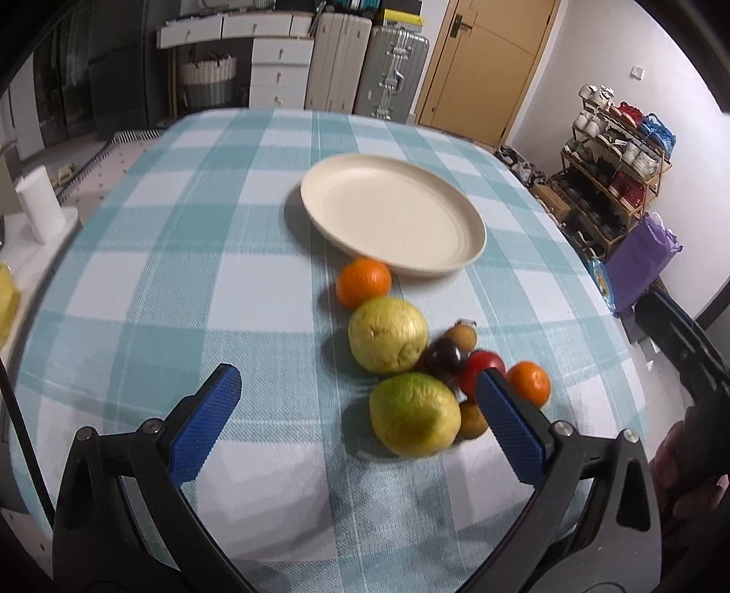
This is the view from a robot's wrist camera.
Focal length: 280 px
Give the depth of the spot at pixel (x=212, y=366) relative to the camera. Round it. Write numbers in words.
Eighteen centimetres.
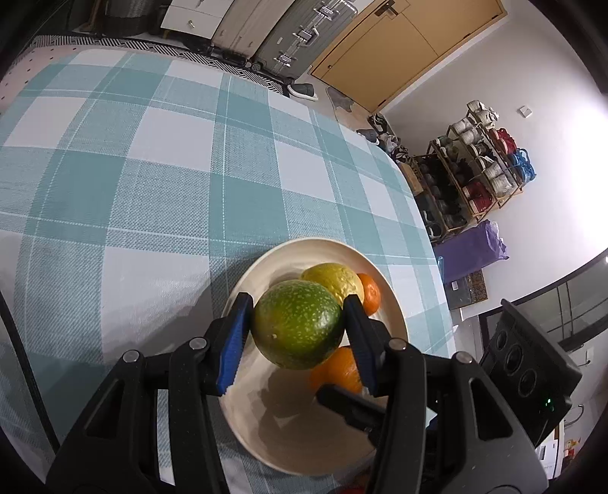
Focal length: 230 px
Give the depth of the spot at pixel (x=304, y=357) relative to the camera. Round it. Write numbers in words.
Ten centimetres.
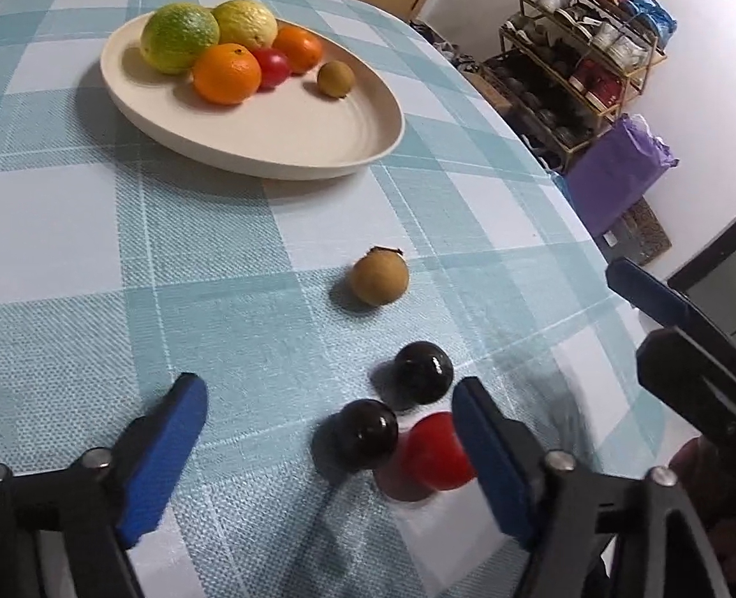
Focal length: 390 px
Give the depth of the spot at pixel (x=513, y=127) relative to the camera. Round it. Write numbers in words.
One hundred eighty-five centimetres.
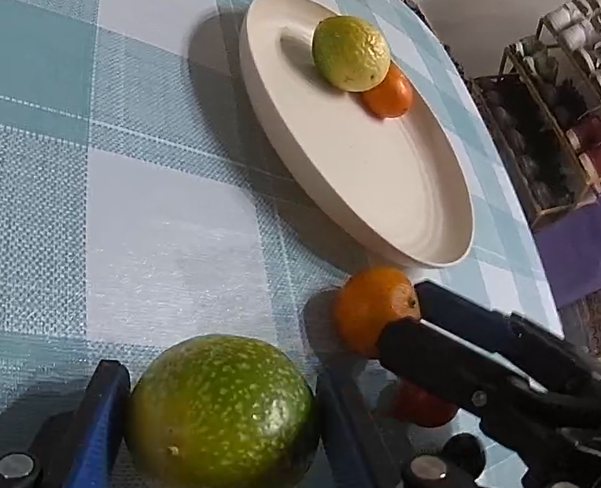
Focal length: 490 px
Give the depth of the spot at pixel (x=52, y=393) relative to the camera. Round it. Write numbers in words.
Thirteen centimetres.
